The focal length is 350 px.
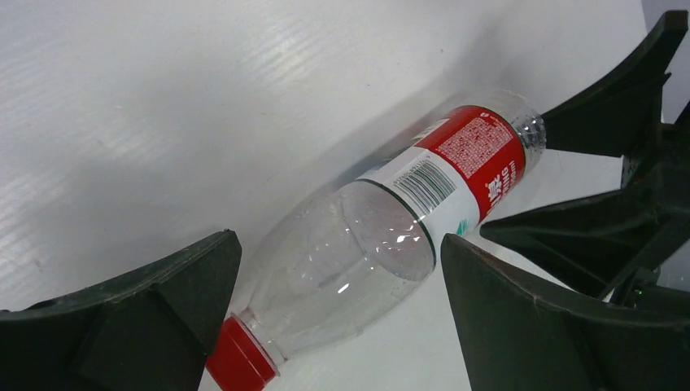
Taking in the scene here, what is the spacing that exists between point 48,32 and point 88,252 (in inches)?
3.36

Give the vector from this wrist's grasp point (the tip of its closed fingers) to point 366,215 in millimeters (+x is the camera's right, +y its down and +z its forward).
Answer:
(13, -9, 17)

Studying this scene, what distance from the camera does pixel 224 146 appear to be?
170 mm

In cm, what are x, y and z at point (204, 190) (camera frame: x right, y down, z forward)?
(-6.8, -0.4, 16.5)

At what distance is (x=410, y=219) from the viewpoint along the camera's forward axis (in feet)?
0.535

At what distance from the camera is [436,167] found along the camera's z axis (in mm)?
175

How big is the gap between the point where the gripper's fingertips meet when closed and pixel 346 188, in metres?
0.036

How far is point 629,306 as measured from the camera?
0.448 metres

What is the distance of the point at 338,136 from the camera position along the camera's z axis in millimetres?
206

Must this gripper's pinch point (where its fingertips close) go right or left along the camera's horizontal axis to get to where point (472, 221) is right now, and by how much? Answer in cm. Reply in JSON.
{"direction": "right", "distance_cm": 6.8}

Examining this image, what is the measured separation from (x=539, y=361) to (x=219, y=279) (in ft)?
0.341

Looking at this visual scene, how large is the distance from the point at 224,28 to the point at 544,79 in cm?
29.9

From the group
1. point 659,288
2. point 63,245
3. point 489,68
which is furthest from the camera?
point 659,288

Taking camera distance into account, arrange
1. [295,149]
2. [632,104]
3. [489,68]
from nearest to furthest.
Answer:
[295,149] → [632,104] → [489,68]

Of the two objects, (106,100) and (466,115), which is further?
(466,115)

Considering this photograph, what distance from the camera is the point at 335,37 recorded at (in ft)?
0.664

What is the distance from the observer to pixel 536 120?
0.215m

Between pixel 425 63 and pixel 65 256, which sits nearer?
pixel 65 256

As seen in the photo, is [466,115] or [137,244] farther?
[466,115]

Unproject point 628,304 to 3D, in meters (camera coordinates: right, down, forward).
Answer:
(0.359, 0.135, 0.450)

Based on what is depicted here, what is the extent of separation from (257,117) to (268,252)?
0.227ft

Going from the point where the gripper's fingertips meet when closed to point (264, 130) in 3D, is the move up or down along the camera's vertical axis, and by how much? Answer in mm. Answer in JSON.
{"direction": "up", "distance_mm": 52}

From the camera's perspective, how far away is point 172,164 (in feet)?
0.515

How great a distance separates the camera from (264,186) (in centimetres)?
18.2

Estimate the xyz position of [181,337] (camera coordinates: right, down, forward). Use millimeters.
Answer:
(-49, 40, 101)

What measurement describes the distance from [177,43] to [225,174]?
62 millimetres
